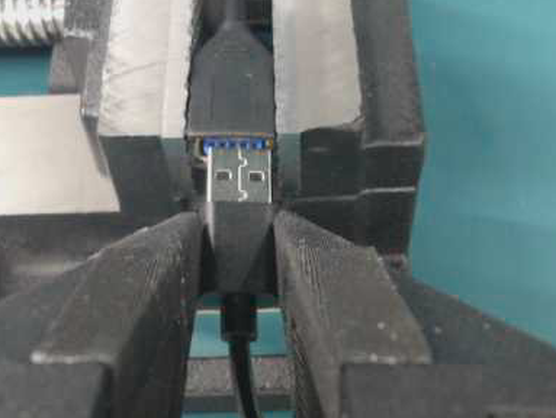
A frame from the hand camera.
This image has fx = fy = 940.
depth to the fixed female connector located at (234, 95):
18 centimetres
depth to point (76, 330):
10 centimetres
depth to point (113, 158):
18 centimetres
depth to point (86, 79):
19 centimetres
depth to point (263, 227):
17 centimetres
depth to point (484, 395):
8 centimetres
